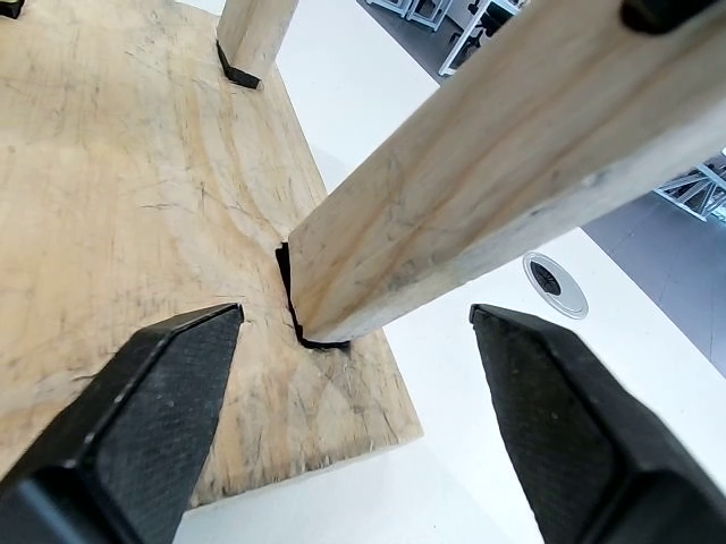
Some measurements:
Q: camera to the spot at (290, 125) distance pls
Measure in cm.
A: That's 19.3 centimeters.
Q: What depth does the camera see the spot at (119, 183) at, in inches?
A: It's about 4.8 inches away.
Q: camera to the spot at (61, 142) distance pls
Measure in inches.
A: About 4.8 inches.
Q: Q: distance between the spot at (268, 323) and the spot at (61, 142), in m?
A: My estimate is 0.101 meters.
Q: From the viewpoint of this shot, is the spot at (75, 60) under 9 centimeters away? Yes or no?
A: No.
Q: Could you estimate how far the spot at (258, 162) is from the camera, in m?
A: The depth is 0.162 meters.
